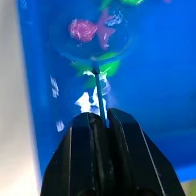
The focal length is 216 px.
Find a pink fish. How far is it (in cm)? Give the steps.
Pixel: (83, 29)
Edges: (75, 19), (114, 32)
Size in the image = √((114 - 75)² + (32 - 19)²) = 41 px
Actual size ≈ 3.3 cm
Distance from the camera = focal length × actual size / size in the image = 216 × 3.3 / 41 = 17.4 cm
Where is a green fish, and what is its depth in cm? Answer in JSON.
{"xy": [111, 67], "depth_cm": 17.4}
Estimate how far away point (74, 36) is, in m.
0.17
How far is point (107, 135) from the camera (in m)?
0.08
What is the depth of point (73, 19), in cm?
16.8
